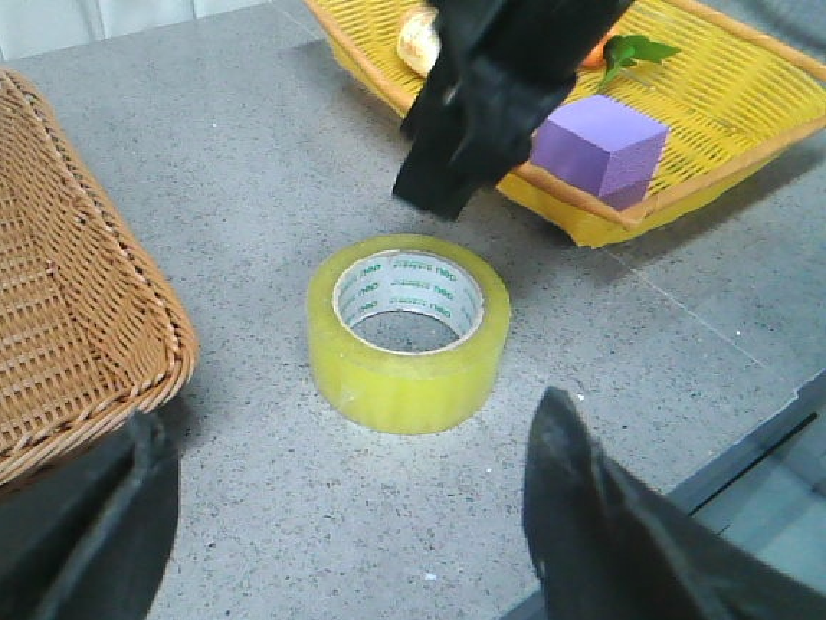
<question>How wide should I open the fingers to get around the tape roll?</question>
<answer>102 mm</answer>
